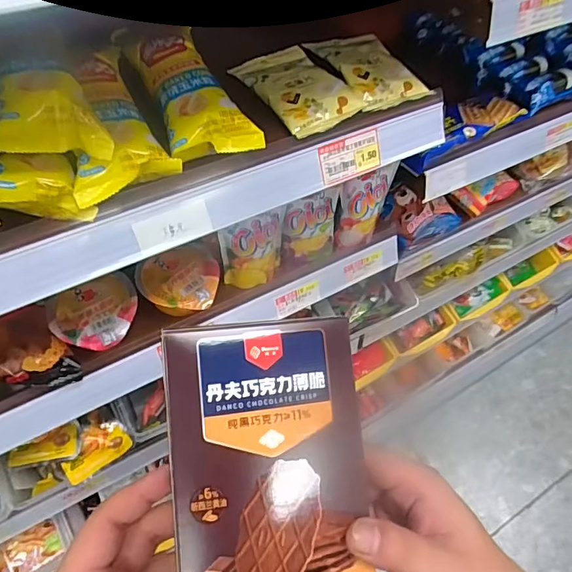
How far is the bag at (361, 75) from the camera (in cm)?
51.5
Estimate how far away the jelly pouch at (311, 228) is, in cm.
57.8
